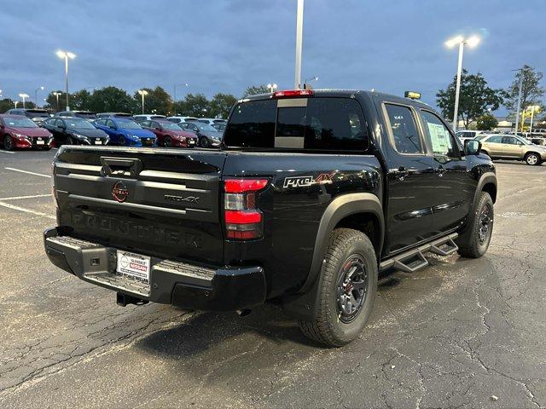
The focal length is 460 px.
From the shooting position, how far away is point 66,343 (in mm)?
3439

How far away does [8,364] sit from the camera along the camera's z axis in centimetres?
314

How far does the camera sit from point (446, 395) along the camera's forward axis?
2.83 metres

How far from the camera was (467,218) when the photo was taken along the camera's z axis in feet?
18.3

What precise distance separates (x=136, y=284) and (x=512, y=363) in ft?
8.64

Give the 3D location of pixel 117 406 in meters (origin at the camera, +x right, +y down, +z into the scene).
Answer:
(-0.90, 1.17, 2.69)

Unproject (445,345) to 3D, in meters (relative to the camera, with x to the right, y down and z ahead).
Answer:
(1.30, 1.06, 3.49)

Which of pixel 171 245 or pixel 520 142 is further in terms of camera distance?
pixel 520 142

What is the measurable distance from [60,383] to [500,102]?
5666cm

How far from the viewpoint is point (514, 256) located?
6.14m

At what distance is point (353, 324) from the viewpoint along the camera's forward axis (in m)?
3.49

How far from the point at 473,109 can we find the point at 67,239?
53.8 metres

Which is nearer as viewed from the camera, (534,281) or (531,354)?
(531,354)

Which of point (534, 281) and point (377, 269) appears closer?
point (377, 269)

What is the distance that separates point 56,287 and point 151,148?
2382 millimetres

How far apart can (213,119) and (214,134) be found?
612cm

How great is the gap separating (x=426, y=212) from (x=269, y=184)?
230cm

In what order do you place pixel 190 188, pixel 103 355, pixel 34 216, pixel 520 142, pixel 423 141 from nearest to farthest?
1. pixel 190 188
2. pixel 103 355
3. pixel 423 141
4. pixel 34 216
5. pixel 520 142

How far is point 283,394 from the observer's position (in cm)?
281

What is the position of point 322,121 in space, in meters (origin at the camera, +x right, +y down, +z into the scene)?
(0.43, -0.73, 4.11)

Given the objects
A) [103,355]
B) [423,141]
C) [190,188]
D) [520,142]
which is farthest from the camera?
[520,142]

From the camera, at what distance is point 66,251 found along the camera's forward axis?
3.29 metres

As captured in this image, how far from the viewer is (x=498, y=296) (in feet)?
15.0
